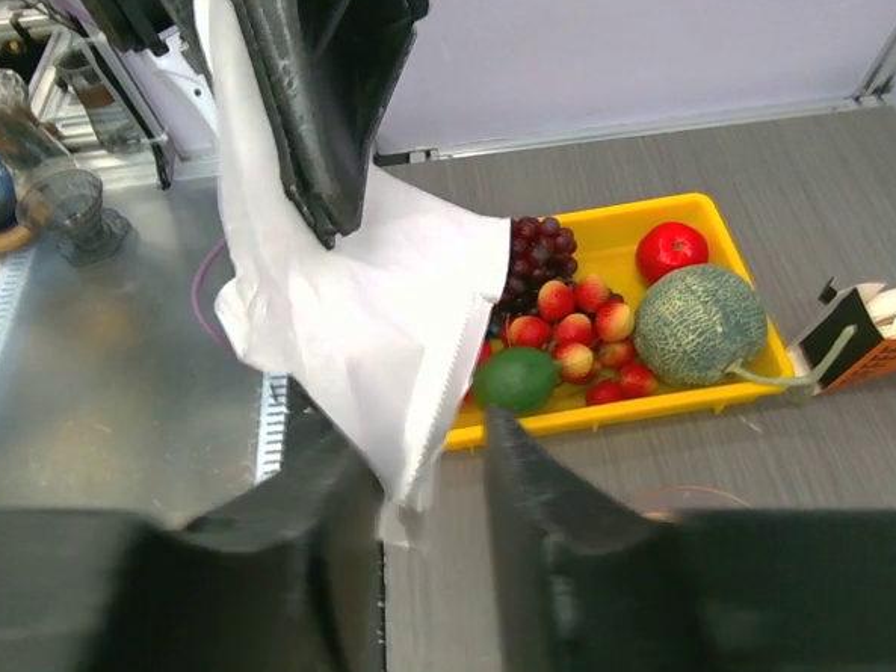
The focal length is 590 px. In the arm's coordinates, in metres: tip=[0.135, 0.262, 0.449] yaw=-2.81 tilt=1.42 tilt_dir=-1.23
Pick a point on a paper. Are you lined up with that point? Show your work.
Paper: at (375, 320)
Spot straight below the gripper: (432, 418)
Gap right in the image ~ -0.008 m
Gap up in the image ~ 0.003 m
Image right, in the arm's axes = (cos(yaw), sin(yaw)) = (cos(-2.81), sin(-2.81)) = (-0.946, -0.326)
Image up, in the arm's axes = (-sin(yaw), cos(yaw)) = (0.326, -0.946)
Move = gap right * image right + gap up * image up = -0.008 * (-0.946, -0.326) + 0.003 * (0.326, -0.946) = (0.009, 0.000) m
Target = tip + move = (0.135, 0.262) + (0.009, 0.000) = (0.144, 0.262) m
Distance to move = sqrt(0.009**2 + 0.000**2) = 0.009 m
Lined up (within 0.02 m)? 0.009 < 0.02, so yes
